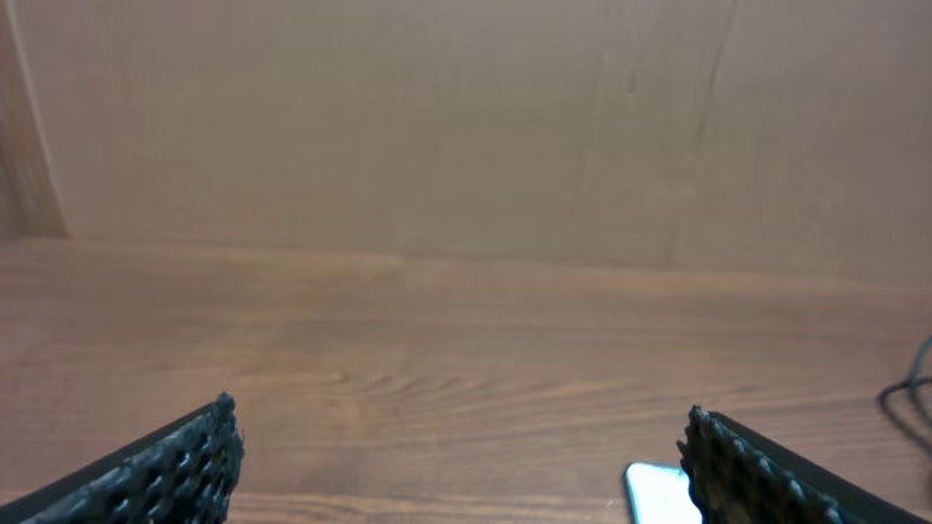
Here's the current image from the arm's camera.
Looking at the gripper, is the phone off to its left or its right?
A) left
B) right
B
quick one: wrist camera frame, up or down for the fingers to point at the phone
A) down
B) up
A
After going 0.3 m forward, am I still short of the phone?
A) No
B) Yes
A
